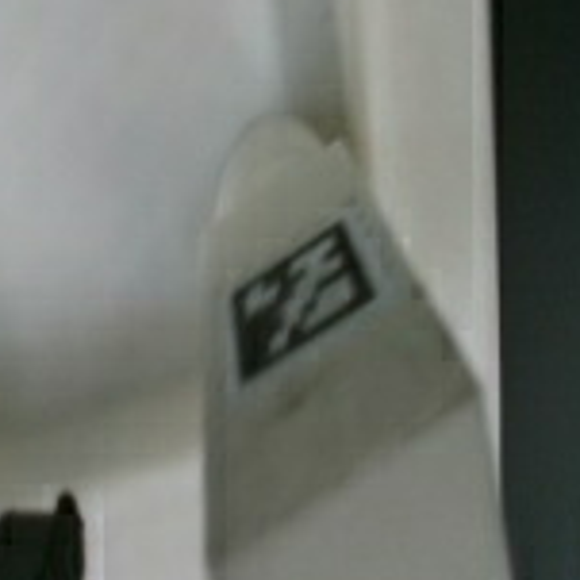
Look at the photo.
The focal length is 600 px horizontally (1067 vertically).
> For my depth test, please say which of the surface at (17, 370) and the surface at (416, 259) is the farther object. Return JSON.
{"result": "surface at (17, 370)"}
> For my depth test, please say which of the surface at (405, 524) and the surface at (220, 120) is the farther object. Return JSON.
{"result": "surface at (220, 120)"}
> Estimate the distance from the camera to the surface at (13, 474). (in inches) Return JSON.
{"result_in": 5.9}
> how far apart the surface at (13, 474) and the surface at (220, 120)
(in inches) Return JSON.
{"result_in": 2.7}
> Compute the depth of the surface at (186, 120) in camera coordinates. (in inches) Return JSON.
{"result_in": 5.9}
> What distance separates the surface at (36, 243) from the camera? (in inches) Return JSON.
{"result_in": 5.9}
